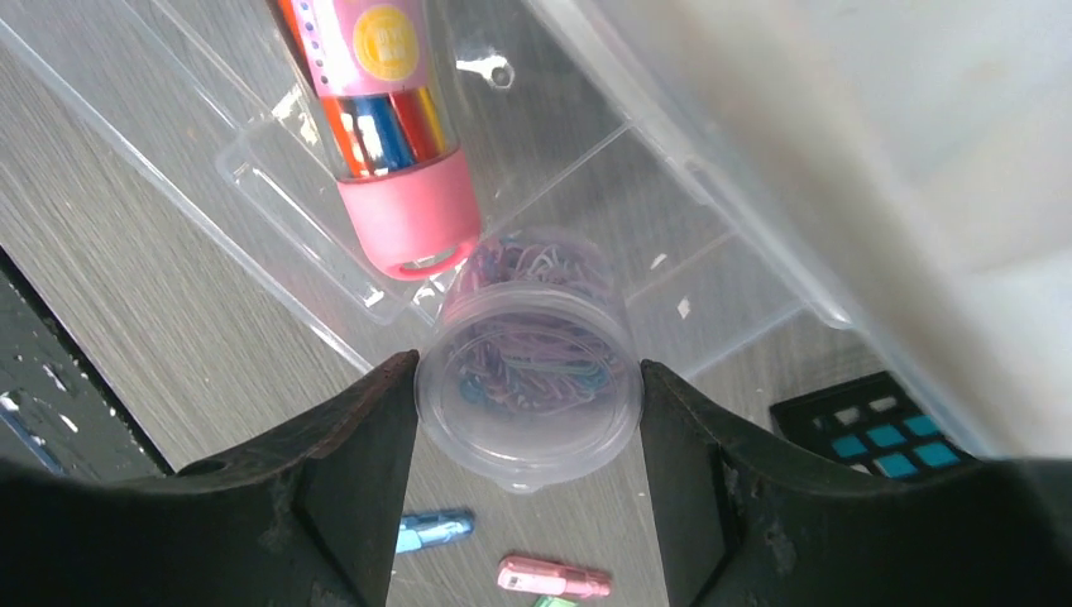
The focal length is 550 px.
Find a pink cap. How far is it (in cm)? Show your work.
Pixel: (415, 211)
Opposite edges: (358, 236), (477, 204)
Size in pixels = √((477 - 358)² + (236 - 204)²) = 123 px
Actual size ≈ 4.0 cm
Distance from the camera = focal length × actual size / size in pixels = 550 × 4.0 / 123 = 17.9 cm
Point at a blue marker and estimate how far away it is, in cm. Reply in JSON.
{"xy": [430, 530], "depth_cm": 37.2}
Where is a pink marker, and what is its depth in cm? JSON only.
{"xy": [526, 574], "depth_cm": 39.1}
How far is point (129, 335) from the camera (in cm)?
31.2
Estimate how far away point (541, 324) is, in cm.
13.6
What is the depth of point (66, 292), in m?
0.299
